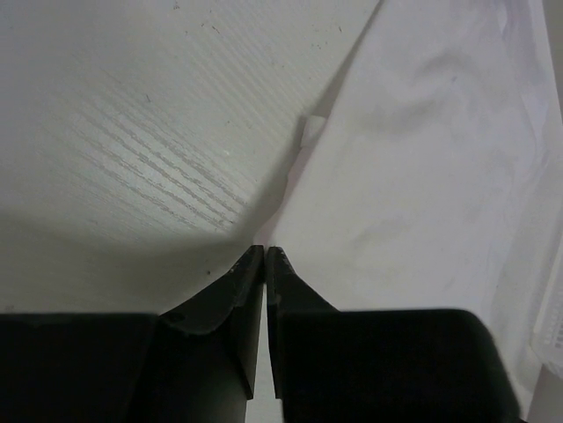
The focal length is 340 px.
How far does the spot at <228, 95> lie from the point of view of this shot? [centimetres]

13.9 centimetres

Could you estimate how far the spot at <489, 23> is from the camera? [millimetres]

277 millimetres

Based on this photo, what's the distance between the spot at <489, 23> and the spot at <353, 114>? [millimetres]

189 millimetres

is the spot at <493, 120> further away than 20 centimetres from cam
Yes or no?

yes

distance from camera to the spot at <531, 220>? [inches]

17.7 inches

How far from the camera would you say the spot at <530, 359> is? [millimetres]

580 millimetres

